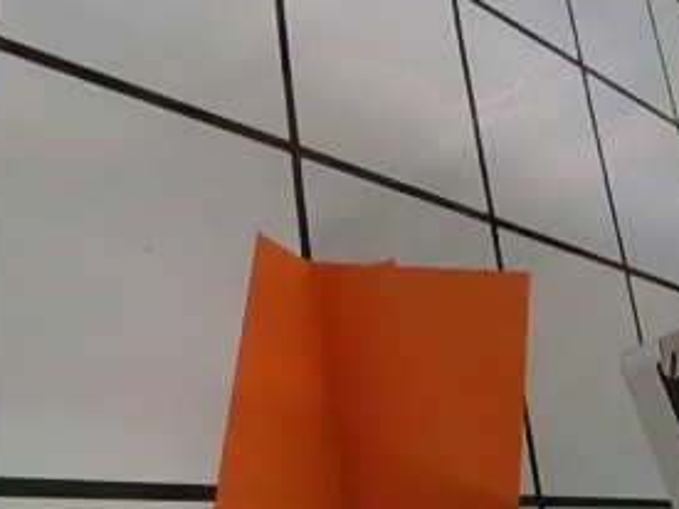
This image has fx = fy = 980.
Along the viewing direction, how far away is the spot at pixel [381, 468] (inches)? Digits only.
9.8

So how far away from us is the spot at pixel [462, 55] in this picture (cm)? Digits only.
37.9

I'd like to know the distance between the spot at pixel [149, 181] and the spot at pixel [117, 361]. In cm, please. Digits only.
4.9

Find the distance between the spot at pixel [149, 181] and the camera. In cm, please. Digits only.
23.9

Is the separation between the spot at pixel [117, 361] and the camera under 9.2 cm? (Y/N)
N

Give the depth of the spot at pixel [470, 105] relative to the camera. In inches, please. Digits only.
14.6

